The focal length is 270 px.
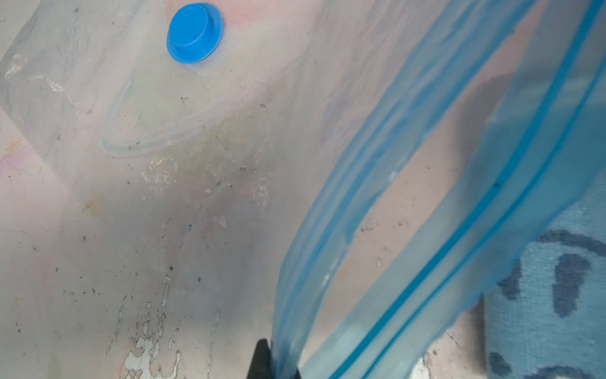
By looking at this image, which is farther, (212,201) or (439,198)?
(212,201)

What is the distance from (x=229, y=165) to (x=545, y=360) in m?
0.195

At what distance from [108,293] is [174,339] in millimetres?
69

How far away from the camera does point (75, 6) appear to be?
0.838ft

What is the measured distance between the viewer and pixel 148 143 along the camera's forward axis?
8.30 inches

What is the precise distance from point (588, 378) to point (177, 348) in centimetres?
22.0

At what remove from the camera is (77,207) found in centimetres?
21.4

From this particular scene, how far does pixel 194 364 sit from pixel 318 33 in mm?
236

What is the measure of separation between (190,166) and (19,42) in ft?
0.906

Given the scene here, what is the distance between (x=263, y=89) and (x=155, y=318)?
0.583ft

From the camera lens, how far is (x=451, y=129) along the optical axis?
17.1 centimetres

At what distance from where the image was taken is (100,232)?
0.673 feet

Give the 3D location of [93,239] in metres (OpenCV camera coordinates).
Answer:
(-0.176, 0.039, 0.206)

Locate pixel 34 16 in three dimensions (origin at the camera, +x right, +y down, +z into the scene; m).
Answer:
(-0.301, -0.182, 0.267)

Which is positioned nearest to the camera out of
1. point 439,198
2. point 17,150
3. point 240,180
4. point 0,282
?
point 439,198

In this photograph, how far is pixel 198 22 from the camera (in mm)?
202

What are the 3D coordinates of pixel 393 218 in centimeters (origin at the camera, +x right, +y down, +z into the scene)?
(5.4, 1.7, 16.9)

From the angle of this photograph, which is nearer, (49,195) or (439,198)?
(439,198)

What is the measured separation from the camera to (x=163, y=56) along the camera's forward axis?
222 millimetres

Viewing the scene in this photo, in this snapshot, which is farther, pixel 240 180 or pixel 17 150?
pixel 17 150

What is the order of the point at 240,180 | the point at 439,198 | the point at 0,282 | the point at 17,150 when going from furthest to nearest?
the point at 17,150 → the point at 0,282 → the point at 240,180 → the point at 439,198

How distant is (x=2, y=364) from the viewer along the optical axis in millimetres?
202

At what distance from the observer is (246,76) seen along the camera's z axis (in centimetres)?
20.4
